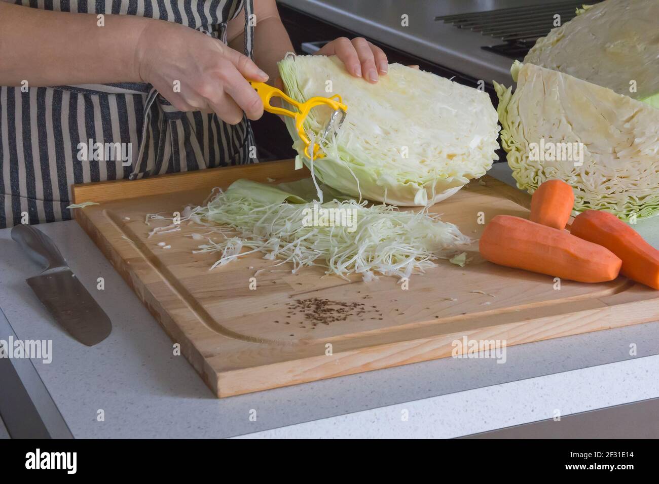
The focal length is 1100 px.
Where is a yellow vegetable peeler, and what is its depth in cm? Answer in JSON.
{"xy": [303, 113], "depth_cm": 124.4}
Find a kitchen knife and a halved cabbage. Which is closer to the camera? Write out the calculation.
Kitchen knife: pixel (63, 289), depth ≈ 107.3 cm
Halved cabbage: pixel (395, 130), depth ≈ 128.8 cm
Comparison: 107.3 < 128.8
Answer: kitchen knife
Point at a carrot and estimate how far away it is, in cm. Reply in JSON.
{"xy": [546, 251], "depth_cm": 109.6}
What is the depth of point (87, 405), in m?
0.926
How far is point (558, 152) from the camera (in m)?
1.261
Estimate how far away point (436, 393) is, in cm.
95.0
